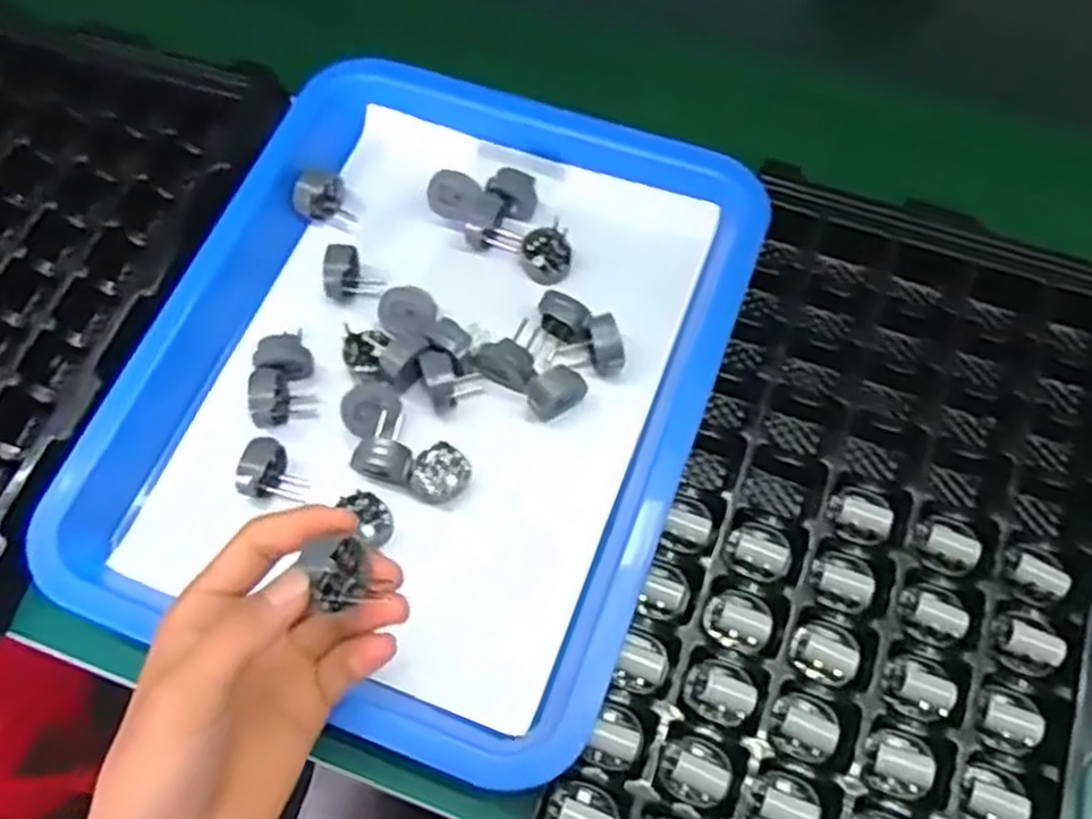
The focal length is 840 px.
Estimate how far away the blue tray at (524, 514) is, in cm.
42.1
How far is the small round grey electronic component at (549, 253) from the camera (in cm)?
44.4
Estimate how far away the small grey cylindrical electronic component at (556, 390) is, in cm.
41.9
